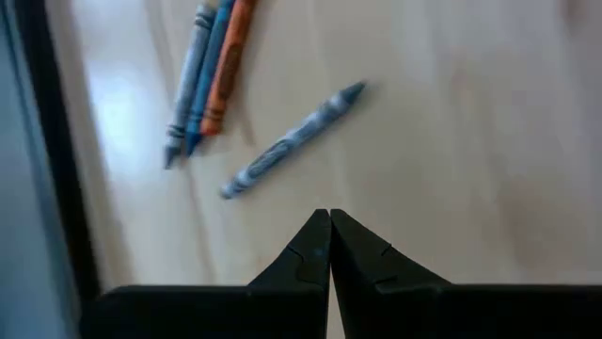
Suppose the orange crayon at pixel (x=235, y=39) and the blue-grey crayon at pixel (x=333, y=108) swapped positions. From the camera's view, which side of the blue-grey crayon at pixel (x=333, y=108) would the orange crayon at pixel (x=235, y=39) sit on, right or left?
right
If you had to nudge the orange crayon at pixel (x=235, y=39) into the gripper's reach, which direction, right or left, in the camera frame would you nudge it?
right
